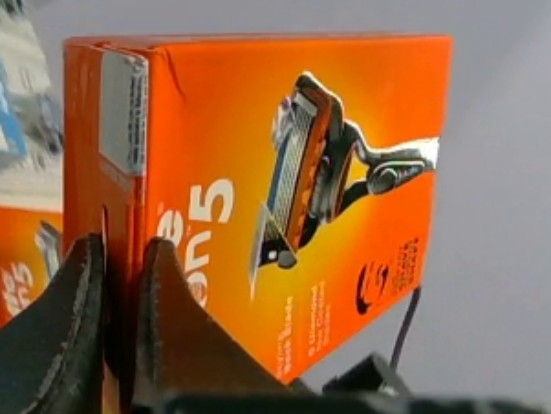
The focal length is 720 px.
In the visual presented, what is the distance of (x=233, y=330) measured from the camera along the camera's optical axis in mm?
181

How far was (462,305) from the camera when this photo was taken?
0.94 m

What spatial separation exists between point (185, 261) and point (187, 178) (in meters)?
0.02

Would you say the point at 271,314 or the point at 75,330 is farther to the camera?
the point at 271,314

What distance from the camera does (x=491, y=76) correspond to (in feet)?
3.07

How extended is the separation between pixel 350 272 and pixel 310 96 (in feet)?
0.23

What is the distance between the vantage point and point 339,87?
0.20 m

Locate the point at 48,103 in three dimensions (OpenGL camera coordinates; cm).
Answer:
(-15.2, 6.9, -46.4)

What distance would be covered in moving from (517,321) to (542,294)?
0.04 metres

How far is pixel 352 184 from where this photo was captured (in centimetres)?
22.6

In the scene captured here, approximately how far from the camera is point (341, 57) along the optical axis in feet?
0.66

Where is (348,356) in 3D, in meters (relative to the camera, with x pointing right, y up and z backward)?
(0.089, -0.189, -0.954)

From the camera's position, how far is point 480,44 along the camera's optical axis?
938 mm

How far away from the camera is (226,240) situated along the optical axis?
0.17 m

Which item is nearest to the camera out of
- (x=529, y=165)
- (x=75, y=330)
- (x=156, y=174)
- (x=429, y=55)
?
(x=75, y=330)

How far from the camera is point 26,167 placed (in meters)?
0.42

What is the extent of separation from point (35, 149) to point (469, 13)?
66.5cm

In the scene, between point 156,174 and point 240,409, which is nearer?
point 240,409

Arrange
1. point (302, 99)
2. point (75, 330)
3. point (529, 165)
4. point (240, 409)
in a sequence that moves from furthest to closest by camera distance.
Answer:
1. point (529, 165)
2. point (302, 99)
3. point (75, 330)
4. point (240, 409)

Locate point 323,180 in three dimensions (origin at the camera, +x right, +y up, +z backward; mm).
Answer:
(13, 8, -207)

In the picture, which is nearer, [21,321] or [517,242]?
[21,321]

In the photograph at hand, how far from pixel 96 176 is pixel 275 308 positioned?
2.95 inches

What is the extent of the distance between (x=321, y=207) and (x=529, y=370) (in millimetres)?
798
